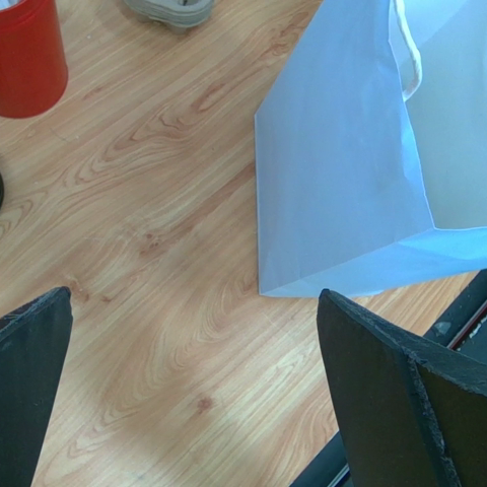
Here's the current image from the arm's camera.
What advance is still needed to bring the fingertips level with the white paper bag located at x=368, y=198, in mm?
That'd be 103 mm.
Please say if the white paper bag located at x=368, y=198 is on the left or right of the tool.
Pretty sure it's right.
